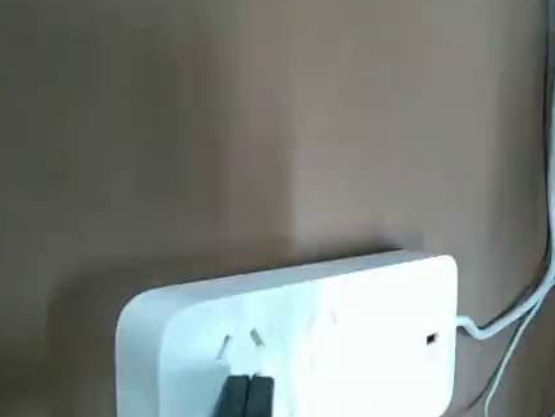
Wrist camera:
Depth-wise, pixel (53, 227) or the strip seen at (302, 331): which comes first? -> The nearer one is pixel (53, 227).
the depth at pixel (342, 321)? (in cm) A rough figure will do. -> That's 20 centimetres.
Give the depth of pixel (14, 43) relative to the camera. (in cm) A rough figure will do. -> 14 centimetres.
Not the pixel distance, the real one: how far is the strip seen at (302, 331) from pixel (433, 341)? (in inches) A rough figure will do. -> That's roughly 4 inches.
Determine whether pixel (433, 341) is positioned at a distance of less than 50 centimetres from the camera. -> yes
